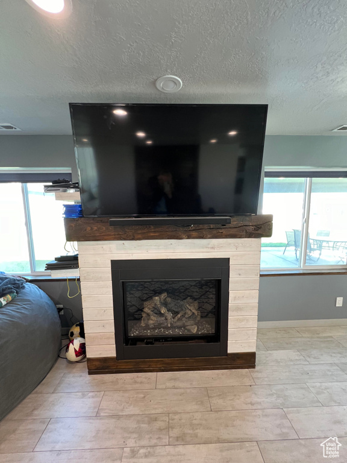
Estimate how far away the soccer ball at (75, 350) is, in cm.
192.8
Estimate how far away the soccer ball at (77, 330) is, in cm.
207.8
